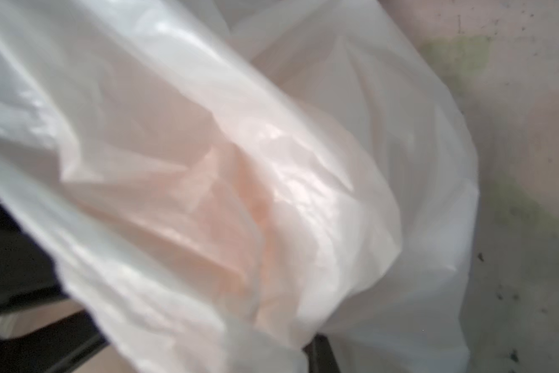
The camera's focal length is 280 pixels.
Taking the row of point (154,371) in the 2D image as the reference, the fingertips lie above it.
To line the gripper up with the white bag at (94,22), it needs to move 0.035 meters to the left.
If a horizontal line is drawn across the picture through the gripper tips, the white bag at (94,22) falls above it.
